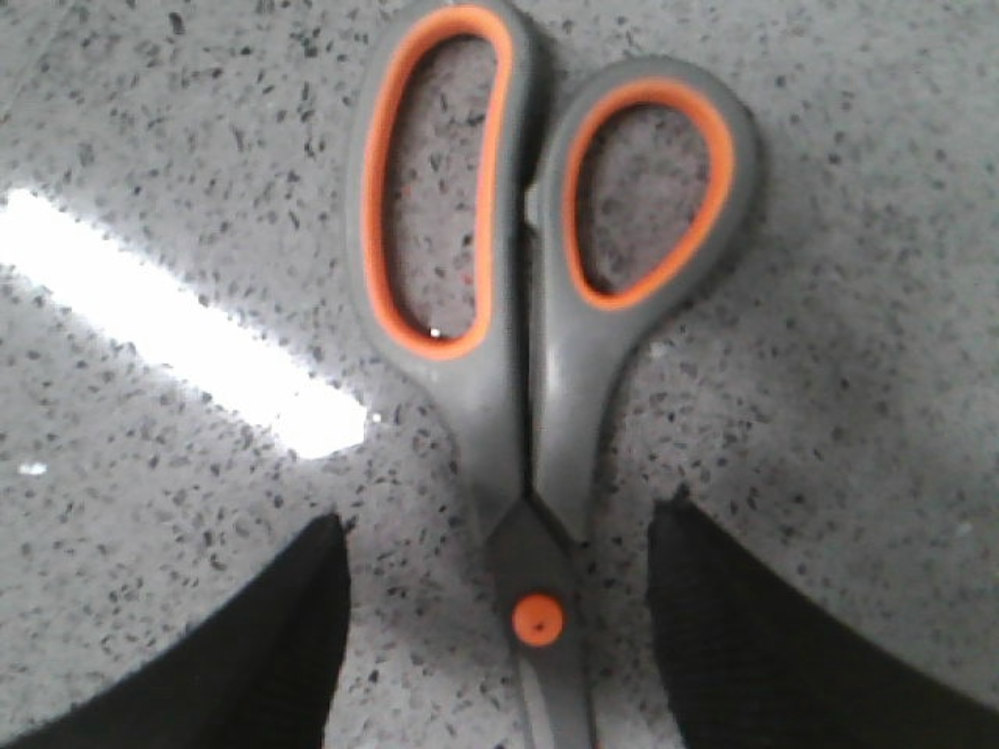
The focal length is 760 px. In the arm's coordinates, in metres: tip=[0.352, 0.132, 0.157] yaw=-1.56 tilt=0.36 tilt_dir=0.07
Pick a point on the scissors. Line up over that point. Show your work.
Scissors: pixel (519, 389)
Going straight down, the gripper lands at: (511, 518)
Error right in the image ≈ 0.002 m
Error up in the image ≈ 0.025 m
Image right, in the arm's axes = (cos(yaw), sin(yaw)) = (cos(-1.56), sin(-1.56)) = (0.011, -1.000)
Image up, in the arm's axes = (-sin(yaw), cos(yaw)) = (1.000, 0.011)
Move = error right × image right + error up × image up = 0.002 × (0.011, -1.000) + 0.025 × (1.000, 0.011) = (0.025, -0.002) m
New position = tip + move = (0.352, 0.132) + (0.025, -0.002) = (0.377, 0.130) m
Distance to move = √(0.025² + (-0.002)²) = 0.025 m
Lined up to begin with (within 0.02 m)? 0.025 ≥ 0.02, so no
